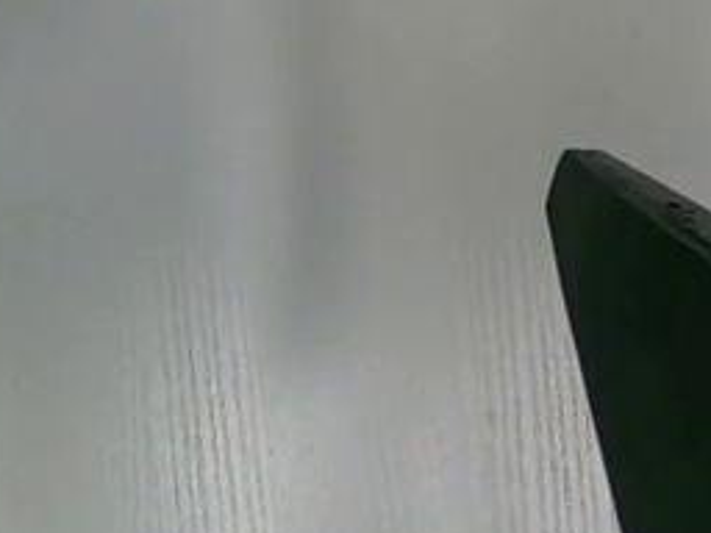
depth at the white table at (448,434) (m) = 0.390
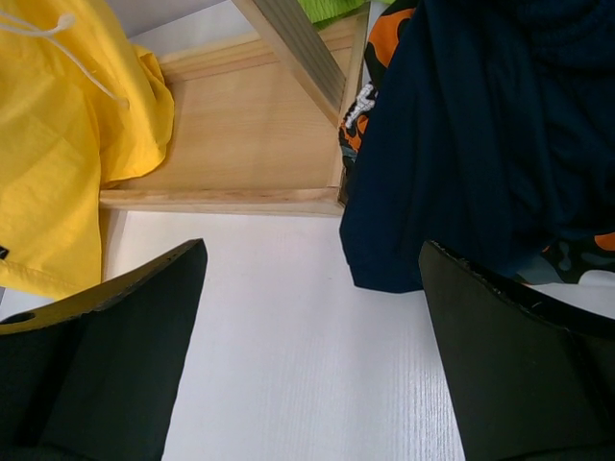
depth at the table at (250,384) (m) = 0.421
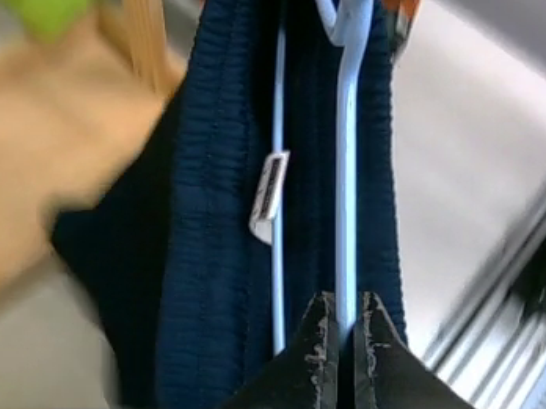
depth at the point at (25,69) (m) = 0.749
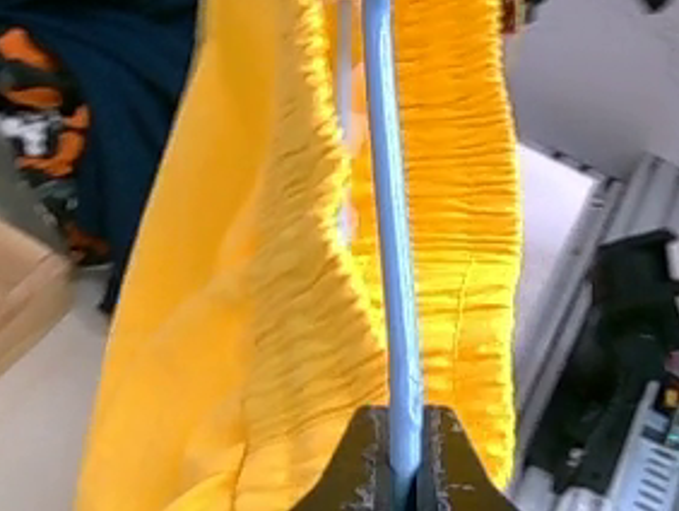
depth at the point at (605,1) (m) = 0.880
